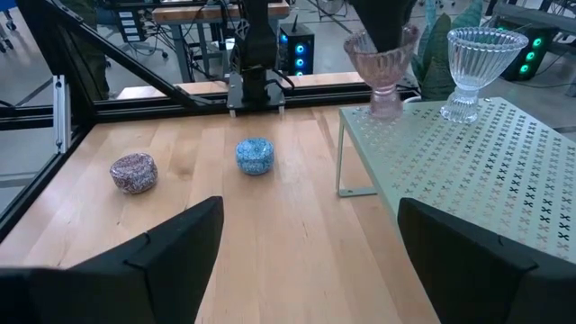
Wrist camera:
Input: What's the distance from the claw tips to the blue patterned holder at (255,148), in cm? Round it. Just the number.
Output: 36
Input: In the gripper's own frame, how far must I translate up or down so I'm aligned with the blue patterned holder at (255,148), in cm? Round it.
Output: down 9
